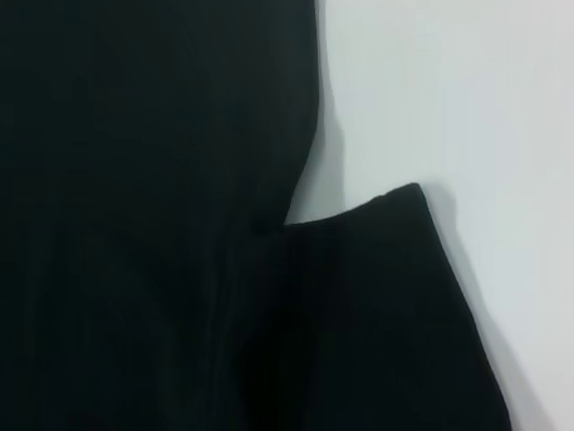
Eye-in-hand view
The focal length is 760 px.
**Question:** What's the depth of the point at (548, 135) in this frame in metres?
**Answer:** 0.238 m

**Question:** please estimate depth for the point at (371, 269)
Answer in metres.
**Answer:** 0.245 m

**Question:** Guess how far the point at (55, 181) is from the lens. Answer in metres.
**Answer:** 0.334 m

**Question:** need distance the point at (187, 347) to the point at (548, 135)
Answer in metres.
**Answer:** 0.137 m

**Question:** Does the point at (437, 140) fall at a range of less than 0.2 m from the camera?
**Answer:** no

